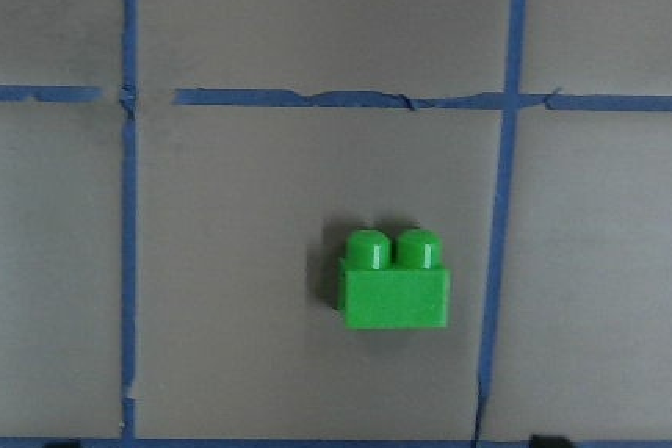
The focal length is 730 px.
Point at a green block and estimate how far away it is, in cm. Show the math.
Location: (386, 295)
Edge pixels: (340, 278), (448, 278)
Size in pixels = 448 - 340 = 108 px
True size ~ 6.6 cm
Depth = focal length * true size / size in pixels = 730 * 6.6 / 108 = 44.6 cm
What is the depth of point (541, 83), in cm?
45.4
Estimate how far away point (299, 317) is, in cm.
48.3
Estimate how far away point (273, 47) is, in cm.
44.8
